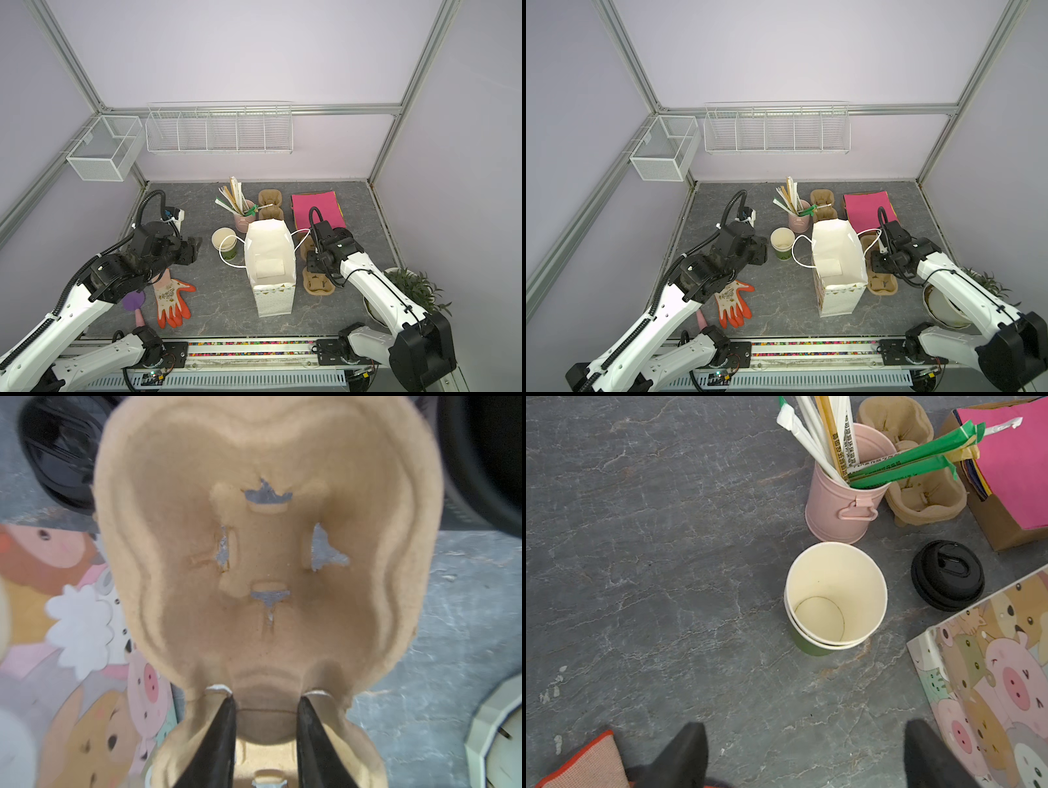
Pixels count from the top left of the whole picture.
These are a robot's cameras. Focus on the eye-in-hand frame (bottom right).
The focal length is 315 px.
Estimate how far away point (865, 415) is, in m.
0.469
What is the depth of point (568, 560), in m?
0.388
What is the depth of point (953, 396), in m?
0.593
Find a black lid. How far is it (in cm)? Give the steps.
Position in the image: (947, 575)
Edge pixels: (918, 593), (976, 556)
Size in pixels = √((976 - 918)² + (593 - 556)²) = 69 px
Actual size ≈ 8.9 cm
Distance = focal length × actual size / size in pixels = 315 × 8.9 / 69 = 40.6 cm
